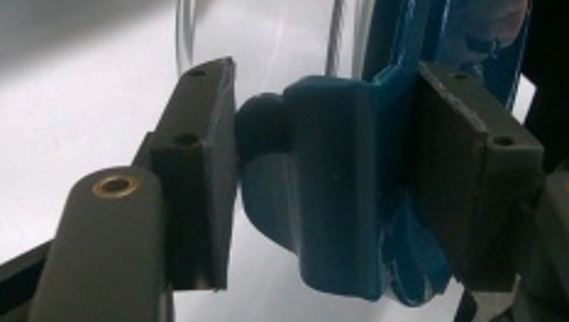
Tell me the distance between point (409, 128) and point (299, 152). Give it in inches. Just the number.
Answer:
0.9
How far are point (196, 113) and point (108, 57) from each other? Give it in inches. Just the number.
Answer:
8.9
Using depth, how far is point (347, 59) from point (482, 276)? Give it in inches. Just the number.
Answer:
2.0
